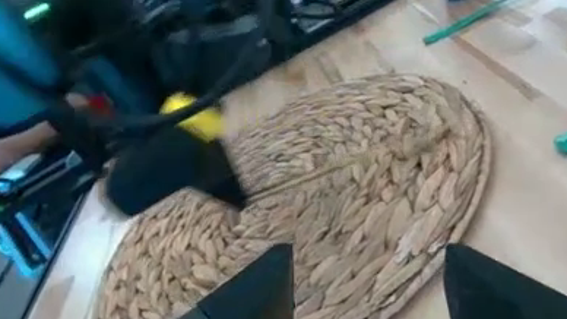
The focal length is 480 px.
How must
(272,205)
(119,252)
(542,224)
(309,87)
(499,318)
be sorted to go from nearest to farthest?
(499,318) < (542,224) < (272,205) < (119,252) < (309,87)

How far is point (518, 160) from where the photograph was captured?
1.030 ft

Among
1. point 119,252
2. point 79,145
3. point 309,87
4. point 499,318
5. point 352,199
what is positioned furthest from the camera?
point 79,145

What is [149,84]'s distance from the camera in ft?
1.02

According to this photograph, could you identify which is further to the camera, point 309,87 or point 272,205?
point 309,87

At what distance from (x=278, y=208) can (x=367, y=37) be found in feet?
1.12

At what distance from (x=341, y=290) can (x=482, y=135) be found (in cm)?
16.3

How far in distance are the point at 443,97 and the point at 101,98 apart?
0.900 ft

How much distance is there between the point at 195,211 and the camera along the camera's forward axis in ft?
1.53

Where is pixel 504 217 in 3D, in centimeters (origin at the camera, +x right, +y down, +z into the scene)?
(13.8, 3.6, 28.2)

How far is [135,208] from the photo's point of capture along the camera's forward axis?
0.898 feet

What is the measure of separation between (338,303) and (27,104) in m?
0.20

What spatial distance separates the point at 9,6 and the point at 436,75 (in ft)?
1.21

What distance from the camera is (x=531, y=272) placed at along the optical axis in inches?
9.51

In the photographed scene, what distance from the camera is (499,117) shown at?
1.185 ft

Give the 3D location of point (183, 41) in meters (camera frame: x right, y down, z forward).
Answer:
(-0.063, -0.075, 0.317)

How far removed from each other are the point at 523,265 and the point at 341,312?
10.7 cm

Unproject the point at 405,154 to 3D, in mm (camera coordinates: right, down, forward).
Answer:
(97, -4, 369)

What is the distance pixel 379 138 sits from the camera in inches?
16.03

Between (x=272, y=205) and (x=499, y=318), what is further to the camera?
(x=272, y=205)

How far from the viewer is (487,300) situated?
79 mm

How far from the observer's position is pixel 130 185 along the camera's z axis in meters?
0.27

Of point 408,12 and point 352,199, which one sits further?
point 408,12
